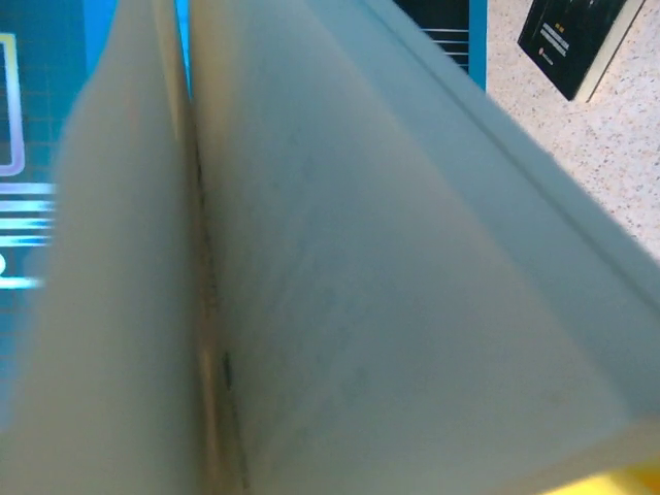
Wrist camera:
**Question:** does the spot at (546,94) sit further than 30 centimetres away from the lens
Reply YES or NO.
**Answer:** YES

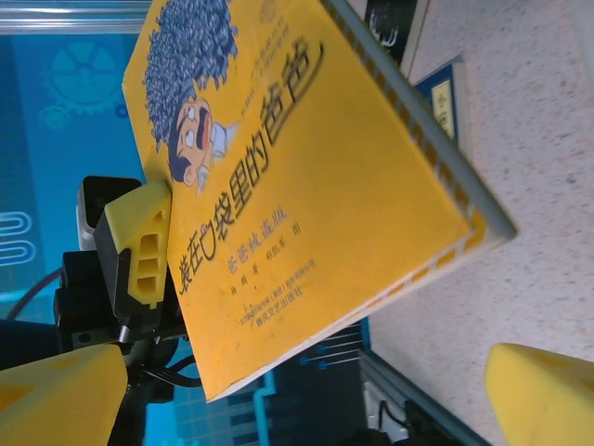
**Question:** does the spot at (57,175) sit further than 40 centimetres away from the lens
Reply YES or NO.
**Answer:** YES

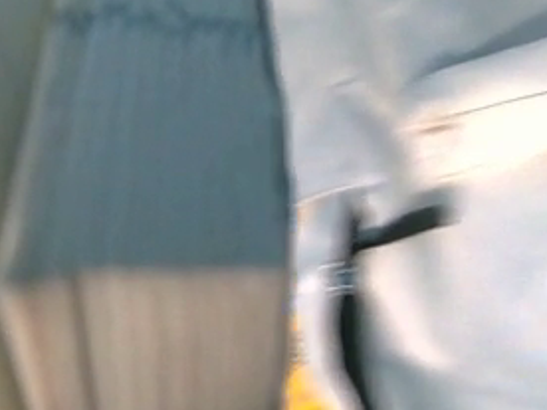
**Question:** does the spot at (371,52) sit further than 20 centimetres away from the lens
Reply YES or NO.
**Answer:** YES

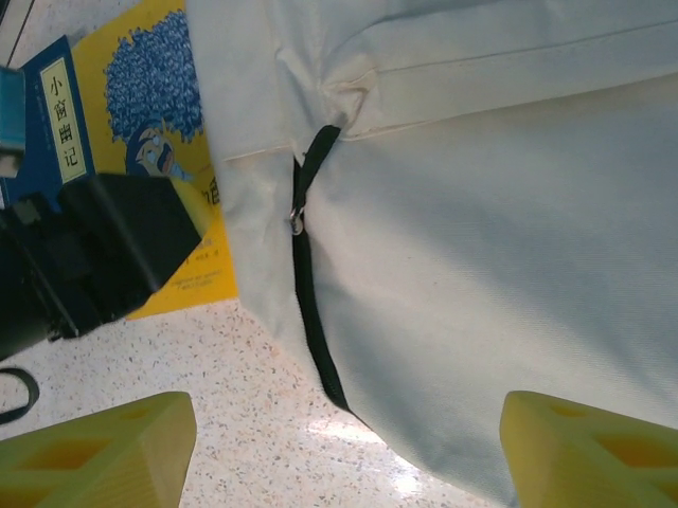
**Question:** does the spot at (653,451) sit further than 4.6 centimetres away from the lens
Reply YES or NO.
**Answer:** YES

